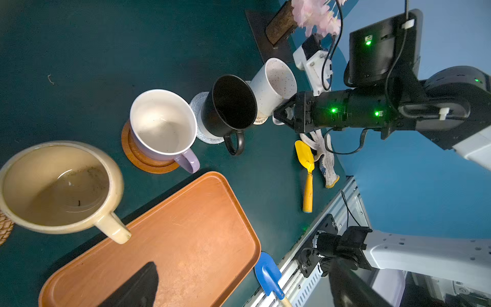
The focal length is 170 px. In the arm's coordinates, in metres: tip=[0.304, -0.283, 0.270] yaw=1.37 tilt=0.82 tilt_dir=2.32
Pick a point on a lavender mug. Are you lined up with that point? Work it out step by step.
Lavender mug: pixel (162, 119)
Spot straight below the gripper: (167, 211)
Error right in the picture ≈ -0.024 m
Error up in the picture ≈ 0.142 m
Picture right, in the arm's axes = (cos(yaw), sin(yaw)) = (cos(1.37), sin(1.37)) = (0.199, 0.980)
Picture up, in the arm's axes = (-sin(yaw), cos(yaw)) = (-0.980, 0.199)
Move = error right × picture right + error up × picture up = -0.024 × (0.199, 0.980) + 0.142 × (-0.980, 0.199) = (-0.144, 0.005) m
Goal = tip + move = (0.304, -0.283) + (-0.144, 0.005) = (0.160, -0.278) m
Length of the move = √((-0.144)² + 0.005²) = 0.144 m
Lined up (within 0.02 m)? 0.144 ≥ 0.02, so no
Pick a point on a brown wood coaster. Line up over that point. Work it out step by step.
Brown wood coaster: pixel (147, 164)
Spot straight below the gripper: (167, 211)
Error right in the picture ≈ -0.039 m
Error up in the picture ≈ 0.076 m
Picture right, in the arm's axes = (cos(yaw), sin(yaw)) = (cos(1.37), sin(1.37)) = (0.199, 0.980)
Picture up, in the arm's axes = (-sin(yaw), cos(yaw)) = (-0.980, 0.199)
Move = error right × picture right + error up × picture up = -0.039 × (0.199, 0.980) + 0.076 × (-0.980, 0.199) = (-0.082, -0.023) m
Goal = tip + move = (0.304, -0.283) + (-0.082, -0.023) = (0.222, -0.306) m
Length of the move = √((-0.082)² + (-0.023)²) = 0.085 m
Already lined up (within 0.02 m)? 0.085 ≥ 0.02, so no
